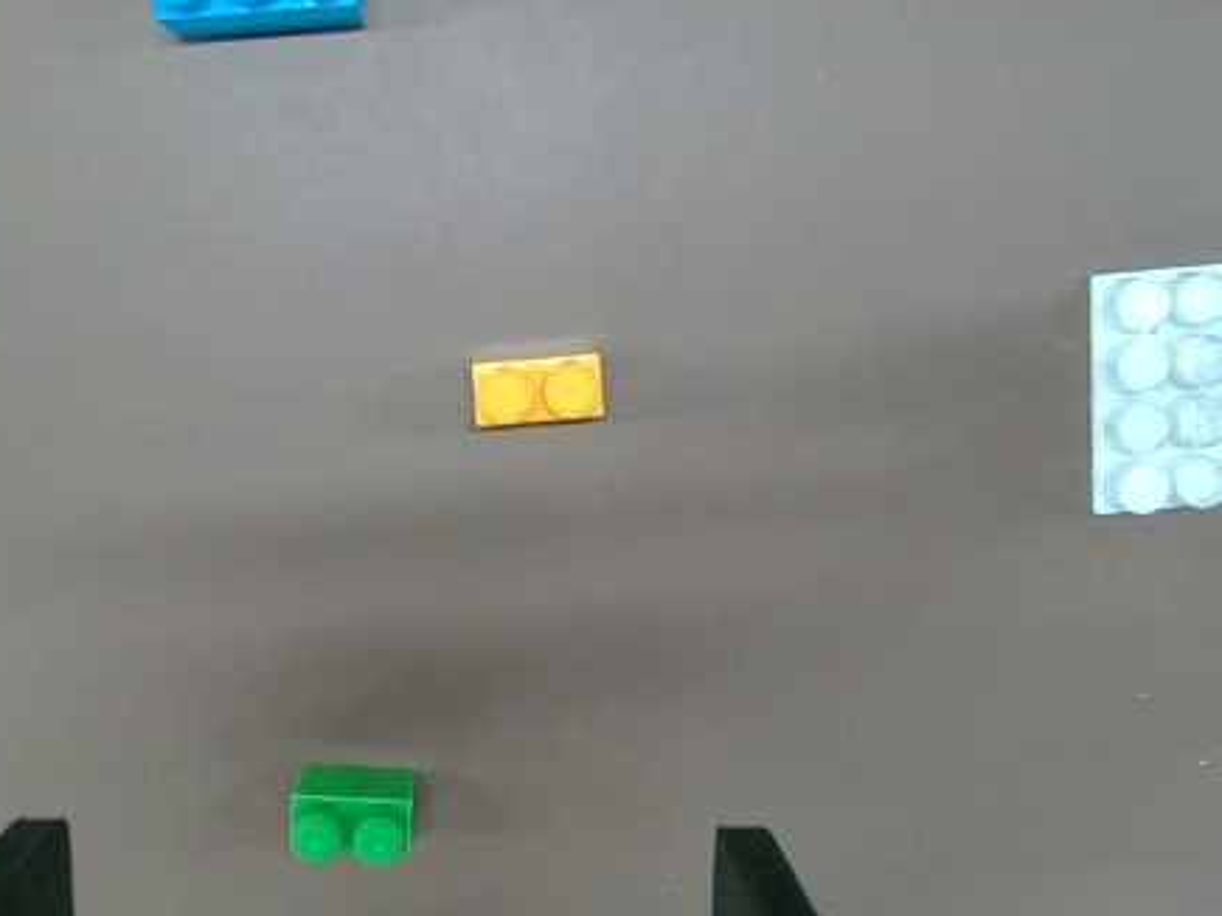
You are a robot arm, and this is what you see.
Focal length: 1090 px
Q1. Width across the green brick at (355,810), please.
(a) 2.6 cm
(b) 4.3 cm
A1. b

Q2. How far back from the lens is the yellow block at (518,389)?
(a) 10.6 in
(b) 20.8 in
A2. b

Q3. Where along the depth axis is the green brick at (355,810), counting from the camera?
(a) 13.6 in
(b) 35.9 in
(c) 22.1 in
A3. c

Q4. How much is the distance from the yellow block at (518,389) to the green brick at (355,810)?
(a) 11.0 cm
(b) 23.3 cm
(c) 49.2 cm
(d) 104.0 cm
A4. b

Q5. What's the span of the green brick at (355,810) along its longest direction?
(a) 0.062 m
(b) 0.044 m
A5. a

